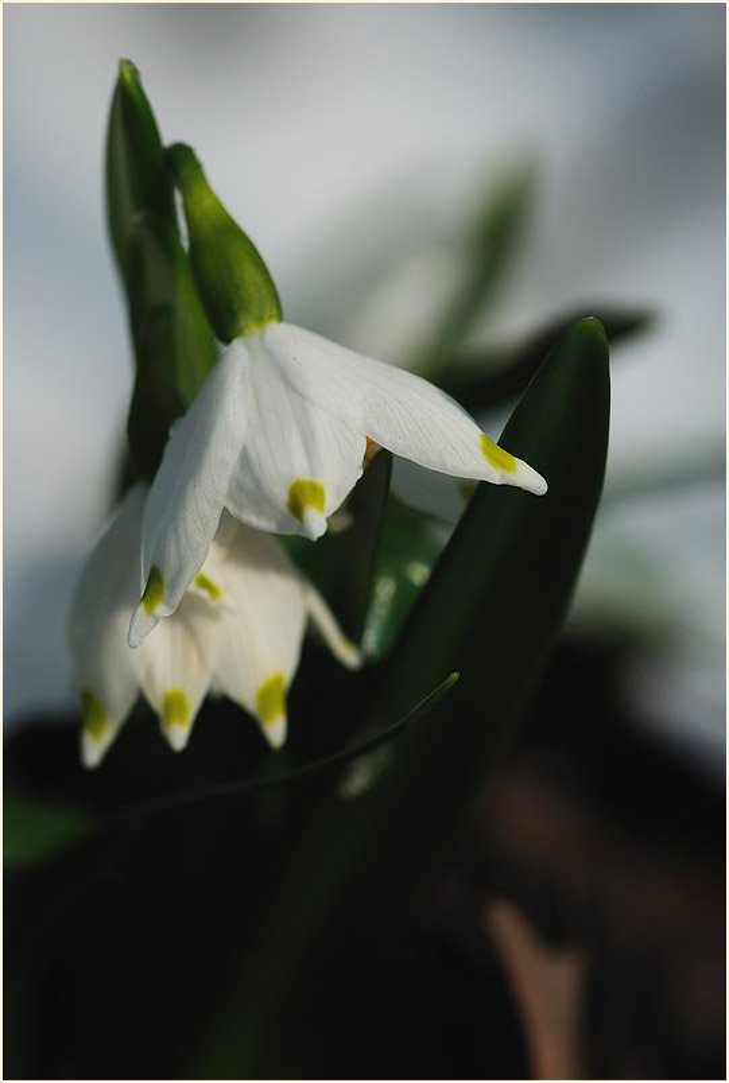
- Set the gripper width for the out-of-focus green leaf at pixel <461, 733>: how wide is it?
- Approximately 12 mm.
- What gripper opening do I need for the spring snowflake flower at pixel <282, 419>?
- Approximately 28 mm.
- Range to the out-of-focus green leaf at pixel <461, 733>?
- Approximately 120 mm.
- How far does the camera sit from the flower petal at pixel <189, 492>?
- Approximately 96 mm.
